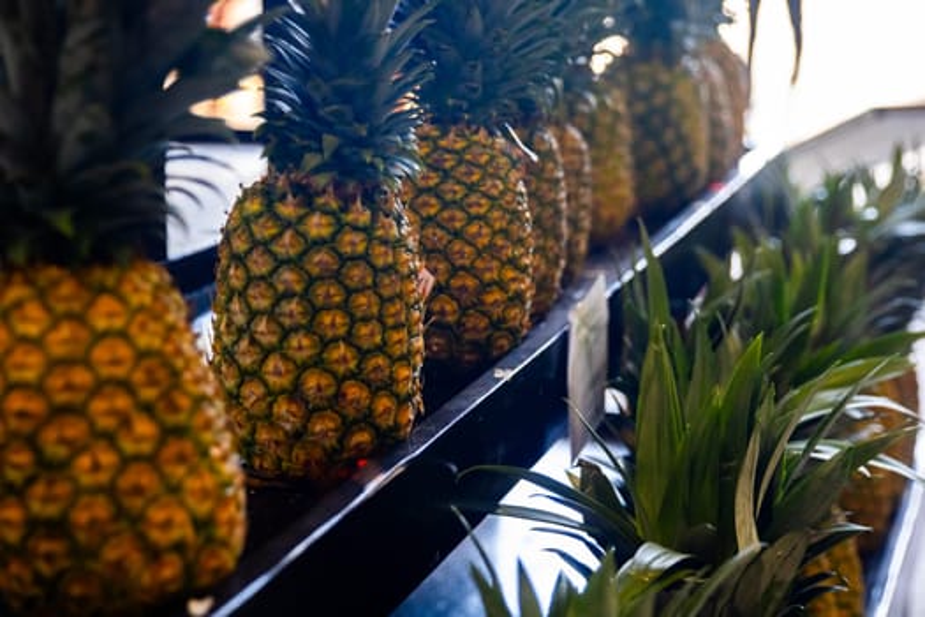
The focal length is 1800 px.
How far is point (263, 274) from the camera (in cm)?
115.6
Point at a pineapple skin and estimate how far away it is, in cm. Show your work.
Location: (318, 330)
Endpoints: (303, 178), (321, 485)
Size in pixels = √((321 - 303)² + (485 - 178)²) = 308 px
Real size ≈ 20.0 cm
Depth = focal length × real size / size in pixels = 1800 × 20.0 / 308 = 116.9 cm
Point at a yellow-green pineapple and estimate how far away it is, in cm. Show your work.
Location: (603, 133)
Endpoints: (591, 6), (612, 245)
Size in pixels = √((612 - 591)² + (245 - 6)²) = 240 px
Real size ≈ 23.3 cm
Depth = focal length × real size / size in pixels = 1800 × 23.3 / 240 = 174.8 cm
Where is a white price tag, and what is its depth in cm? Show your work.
Location: (587, 364)
Endpoints: (577, 457), (599, 275)
Size in pixels = √((599 - 577)² + (457 - 275)²) = 183 px
Real size ≈ 14.0 cm
Depth = focal length × real size / size in pixels = 1800 × 14.0 / 183 = 137.7 cm
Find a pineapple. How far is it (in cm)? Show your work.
Location: (547, 214)
Endpoints: (543, 122), (548, 311)
Size in pixels = √((548 - 543)² + (311 - 122)²) = 189 px
Real size ≈ 15.6 cm
Depth = focal length × real size / size in pixels = 1800 × 15.6 / 189 = 148.6 cm
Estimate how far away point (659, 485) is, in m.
1.165
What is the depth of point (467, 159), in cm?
136.2
